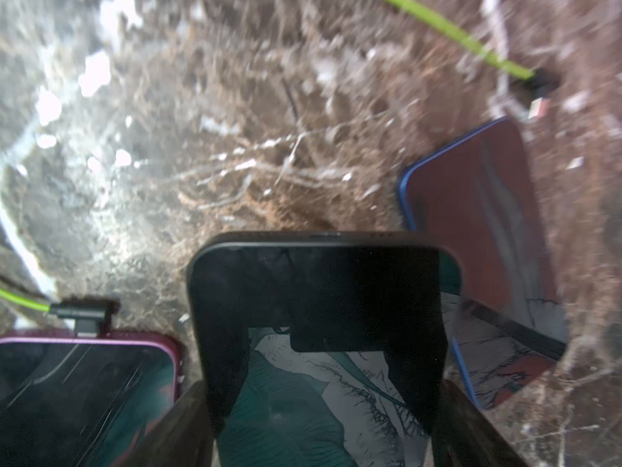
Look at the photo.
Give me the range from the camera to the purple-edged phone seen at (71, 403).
About 12 cm.
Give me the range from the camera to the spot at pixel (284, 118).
About 12 cm.
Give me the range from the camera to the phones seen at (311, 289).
About 7 cm.
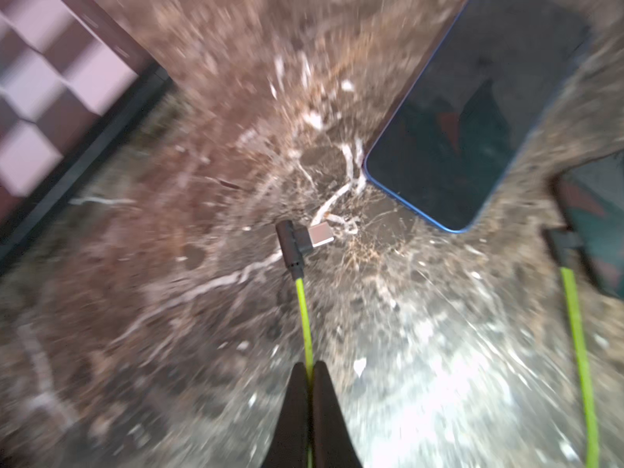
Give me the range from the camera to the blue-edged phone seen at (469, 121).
About 15 cm.
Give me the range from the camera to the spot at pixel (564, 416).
About 14 cm.
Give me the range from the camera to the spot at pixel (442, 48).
About 16 cm.
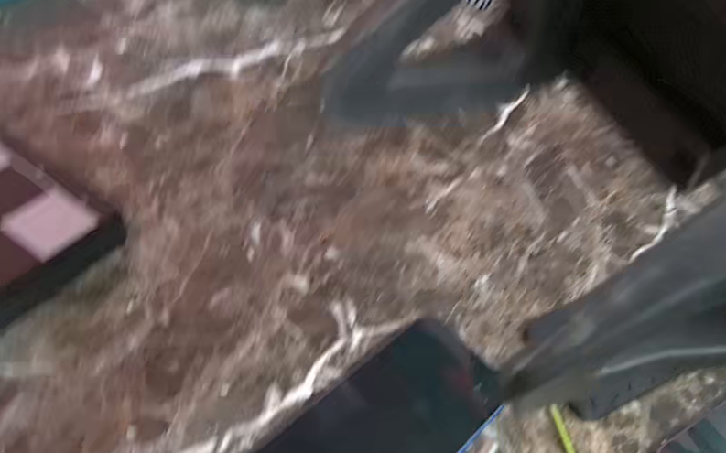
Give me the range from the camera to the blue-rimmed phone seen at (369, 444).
About 32 cm.
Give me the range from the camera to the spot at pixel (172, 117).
About 47 cm.
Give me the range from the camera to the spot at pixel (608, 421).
About 35 cm.
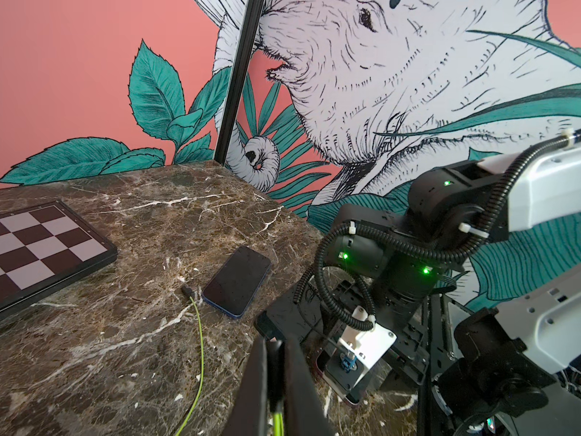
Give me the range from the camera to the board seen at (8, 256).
About 28 cm.
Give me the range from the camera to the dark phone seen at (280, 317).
About 40 cm.
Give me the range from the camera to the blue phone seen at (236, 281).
About 42 cm.
